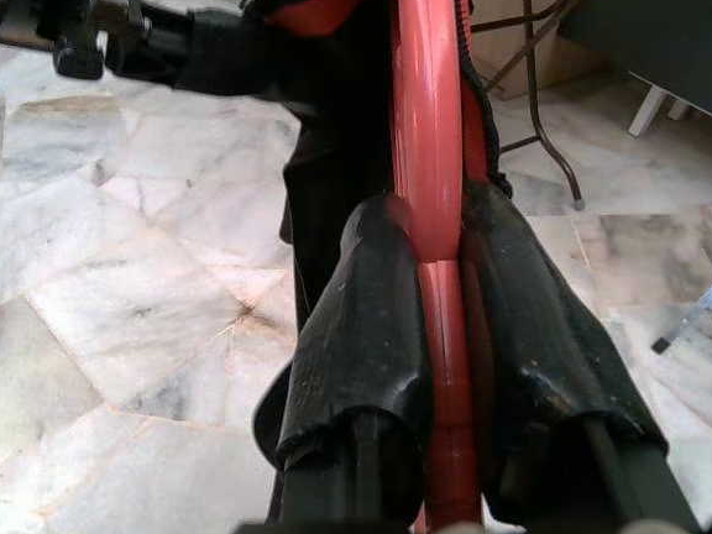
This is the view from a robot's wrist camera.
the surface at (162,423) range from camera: 33.8 inches
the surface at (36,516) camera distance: 29.9 inches
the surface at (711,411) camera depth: 37.2 inches
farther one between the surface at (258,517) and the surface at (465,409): the surface at (258,517)
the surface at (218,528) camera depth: 30.0 inches
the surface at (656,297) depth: 44.7 inches
